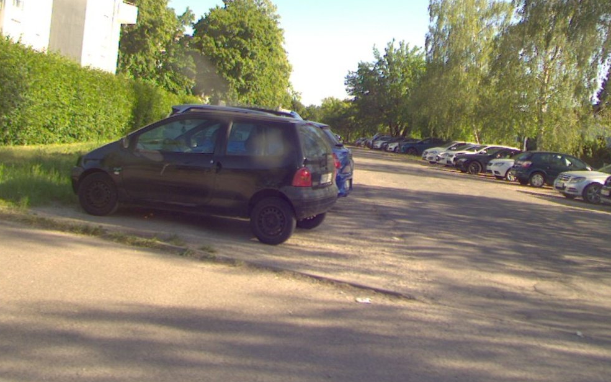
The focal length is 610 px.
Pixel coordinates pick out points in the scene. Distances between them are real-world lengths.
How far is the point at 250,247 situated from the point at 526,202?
10640 mm

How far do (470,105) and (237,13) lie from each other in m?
34.5

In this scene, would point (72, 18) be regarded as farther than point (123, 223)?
Yes

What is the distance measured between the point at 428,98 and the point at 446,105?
5.18 feet

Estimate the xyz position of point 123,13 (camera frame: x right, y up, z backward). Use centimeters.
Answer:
(-1344, 1263, -4554)

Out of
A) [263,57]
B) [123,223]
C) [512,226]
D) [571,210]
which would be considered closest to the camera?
[123,223]

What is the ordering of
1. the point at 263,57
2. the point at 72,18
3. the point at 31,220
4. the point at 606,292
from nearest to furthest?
the point at 606,292, the point at 31,220, the point at 72,18, the point at 263,57

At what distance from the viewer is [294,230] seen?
7.16 metres

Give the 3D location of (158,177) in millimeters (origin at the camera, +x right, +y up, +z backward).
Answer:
(-1777, 165, -7568)

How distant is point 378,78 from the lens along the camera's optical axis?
70895 millimetres

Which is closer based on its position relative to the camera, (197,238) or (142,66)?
(197,238)

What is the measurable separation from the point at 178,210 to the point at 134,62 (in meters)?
54.6

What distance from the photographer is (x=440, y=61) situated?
143 feet

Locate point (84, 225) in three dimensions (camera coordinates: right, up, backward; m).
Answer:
(-2.47, -0.36, -7.09)

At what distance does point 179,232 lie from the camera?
291 inches

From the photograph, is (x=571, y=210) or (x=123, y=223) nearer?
(x=123, y=223)

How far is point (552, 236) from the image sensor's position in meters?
10.0

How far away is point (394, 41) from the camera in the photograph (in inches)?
2775

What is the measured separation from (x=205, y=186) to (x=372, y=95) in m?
66.6

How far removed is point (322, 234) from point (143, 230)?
93.0 inches

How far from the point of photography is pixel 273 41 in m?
76.0

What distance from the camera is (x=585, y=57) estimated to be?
25451 millimetres

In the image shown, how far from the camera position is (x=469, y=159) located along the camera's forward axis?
2865 cm
